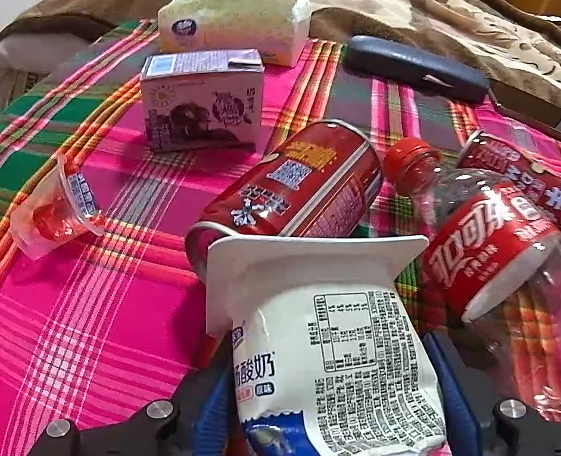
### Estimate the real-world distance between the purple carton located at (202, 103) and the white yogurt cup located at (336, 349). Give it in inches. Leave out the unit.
6.4

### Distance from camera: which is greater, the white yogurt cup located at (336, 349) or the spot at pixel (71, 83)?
spot at pixel (71, 83)

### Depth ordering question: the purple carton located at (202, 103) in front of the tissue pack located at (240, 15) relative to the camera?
Yes

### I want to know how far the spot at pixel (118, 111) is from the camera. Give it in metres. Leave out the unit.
0.248

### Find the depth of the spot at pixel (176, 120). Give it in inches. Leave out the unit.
8.0

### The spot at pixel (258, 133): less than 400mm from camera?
Yes

